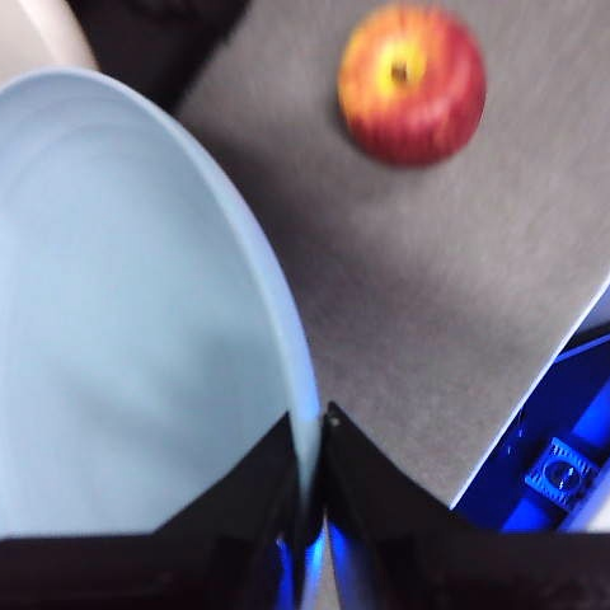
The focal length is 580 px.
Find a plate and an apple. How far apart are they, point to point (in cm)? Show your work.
Plate: pixel (106, 337), depth ~ 20.2 cm
Apple: pixel (411, 70), depth ~ 27.3 cm
Difference in the image plane ~ 17.0 cm
Depth difference = 27.3 - 20.2 = 7.1 cm
Straight-line distance = sqrt(difference in the image plane**2 + depth difference**2) = sqrt(17.0**2 + 7.1**2) = 18.4 cm
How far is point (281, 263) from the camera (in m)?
0.33
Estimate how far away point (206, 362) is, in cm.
17.9
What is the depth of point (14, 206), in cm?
21.0
